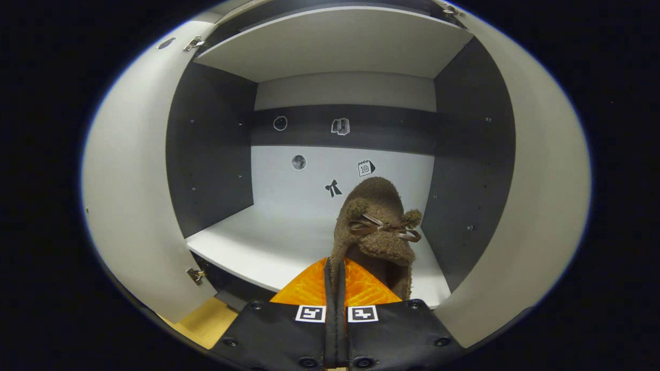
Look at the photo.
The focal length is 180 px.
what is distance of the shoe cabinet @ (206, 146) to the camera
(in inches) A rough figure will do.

Around 12 in.

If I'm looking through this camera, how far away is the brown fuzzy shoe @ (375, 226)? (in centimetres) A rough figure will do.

About 13 cm.

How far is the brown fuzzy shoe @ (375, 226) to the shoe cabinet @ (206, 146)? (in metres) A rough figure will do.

About 0.37 m, straight-line.

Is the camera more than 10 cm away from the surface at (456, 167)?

Yes

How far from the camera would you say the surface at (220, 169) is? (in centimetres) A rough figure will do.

Roughly 35 cm from the viewpoint.

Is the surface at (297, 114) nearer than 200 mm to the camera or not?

No

